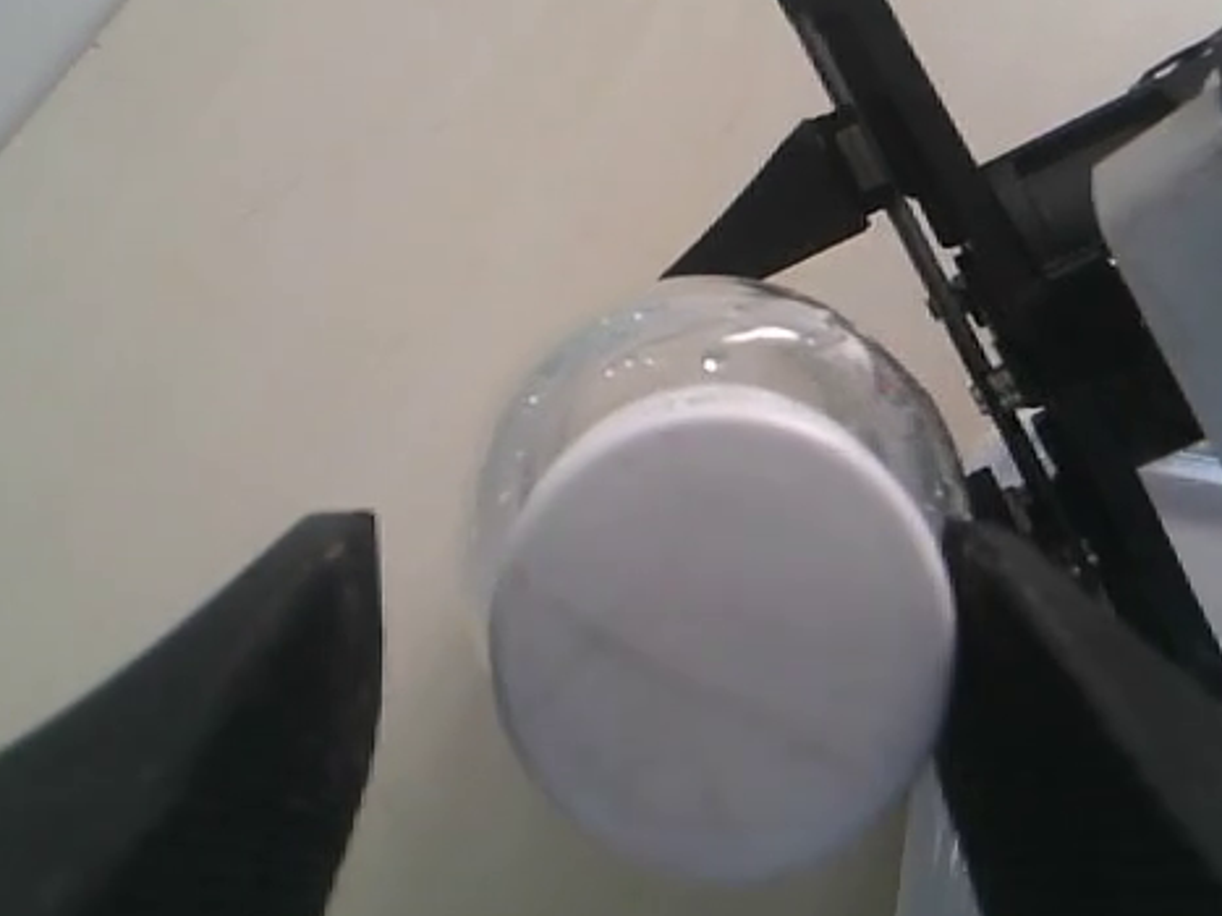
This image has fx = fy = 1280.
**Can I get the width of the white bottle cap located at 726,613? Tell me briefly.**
My estimate is 1.4 inches.

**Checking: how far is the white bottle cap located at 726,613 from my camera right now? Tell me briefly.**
The depth is 3.8 inches.

